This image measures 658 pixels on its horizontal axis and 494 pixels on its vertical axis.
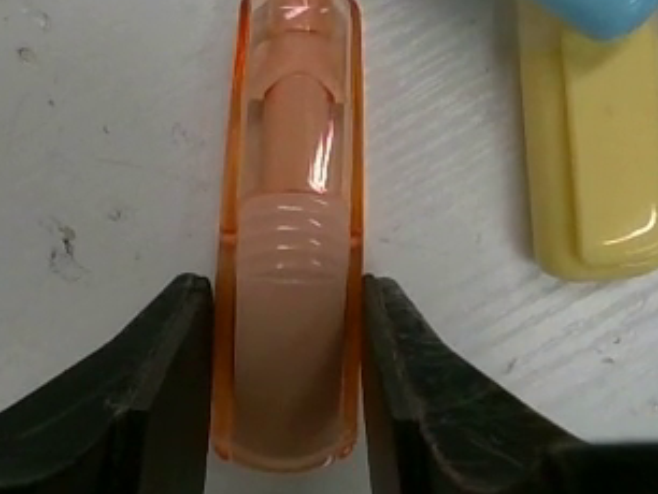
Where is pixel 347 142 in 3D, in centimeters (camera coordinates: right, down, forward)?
(0.3, -1.8, 14.3)

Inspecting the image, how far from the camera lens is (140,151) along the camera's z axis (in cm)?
14.8

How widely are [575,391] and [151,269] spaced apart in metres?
0.082

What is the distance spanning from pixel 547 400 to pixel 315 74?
76mm

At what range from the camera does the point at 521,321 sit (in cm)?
15.8

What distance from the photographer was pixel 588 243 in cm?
14.0

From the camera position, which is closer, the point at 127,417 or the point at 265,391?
the point at 127,417

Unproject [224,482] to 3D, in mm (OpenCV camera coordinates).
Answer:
(-20, 44, 159)

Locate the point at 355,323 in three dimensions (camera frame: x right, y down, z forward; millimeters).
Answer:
(5, 13, 146)

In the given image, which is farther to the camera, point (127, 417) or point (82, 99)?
point (82, 99)

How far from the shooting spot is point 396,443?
0.081m

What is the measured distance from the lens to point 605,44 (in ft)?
0.436

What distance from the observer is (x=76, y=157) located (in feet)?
0.484

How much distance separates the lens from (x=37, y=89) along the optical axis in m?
0.145

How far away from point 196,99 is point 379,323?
5.6cm

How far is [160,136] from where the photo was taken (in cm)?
14.8

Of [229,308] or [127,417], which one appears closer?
[127,417]

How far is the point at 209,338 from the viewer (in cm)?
13.1

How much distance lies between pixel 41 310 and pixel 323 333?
5.2 cm

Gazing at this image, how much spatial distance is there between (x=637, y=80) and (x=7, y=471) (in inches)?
4.37

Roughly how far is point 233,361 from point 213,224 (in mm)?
25
